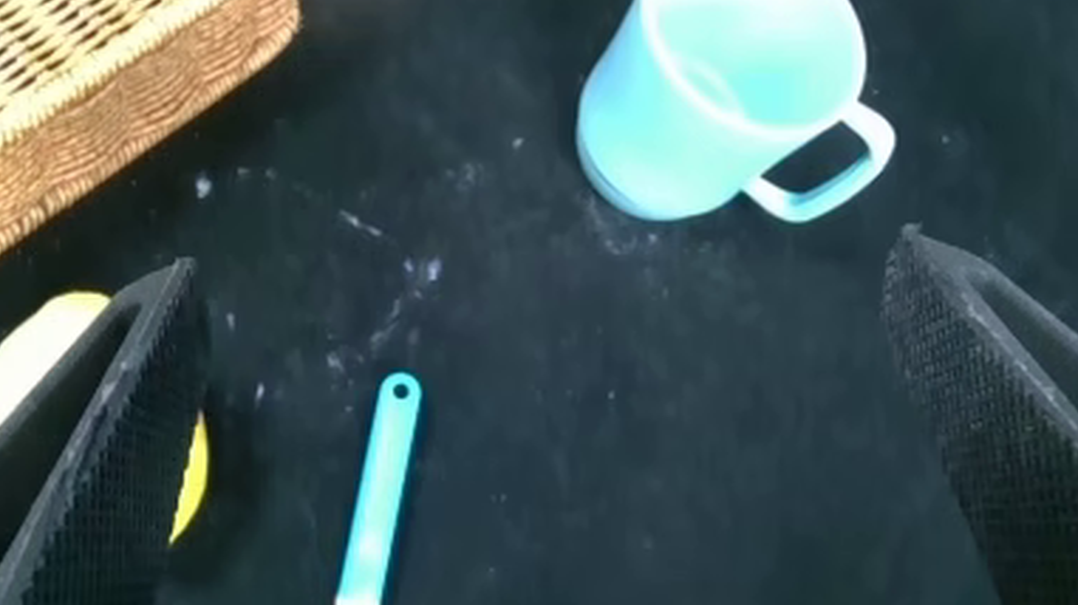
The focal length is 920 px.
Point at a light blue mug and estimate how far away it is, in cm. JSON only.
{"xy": [731, 69], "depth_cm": 35.0}
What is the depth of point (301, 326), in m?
0.334
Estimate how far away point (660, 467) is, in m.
0.349
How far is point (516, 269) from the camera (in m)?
0.359
